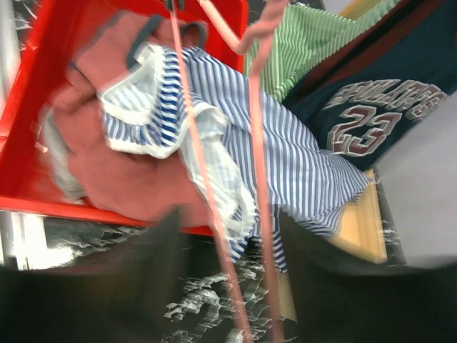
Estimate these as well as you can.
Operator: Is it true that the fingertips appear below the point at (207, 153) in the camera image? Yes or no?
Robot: Yes.
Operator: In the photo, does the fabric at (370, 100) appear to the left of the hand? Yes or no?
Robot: No
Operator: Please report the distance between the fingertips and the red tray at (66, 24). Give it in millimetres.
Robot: About 431 mm from the red tray.
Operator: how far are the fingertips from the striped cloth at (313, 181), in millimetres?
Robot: It's 310 mm.
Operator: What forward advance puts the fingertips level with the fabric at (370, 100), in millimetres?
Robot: Something like 298 mm.
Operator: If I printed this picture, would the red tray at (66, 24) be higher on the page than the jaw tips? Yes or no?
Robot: Yes.
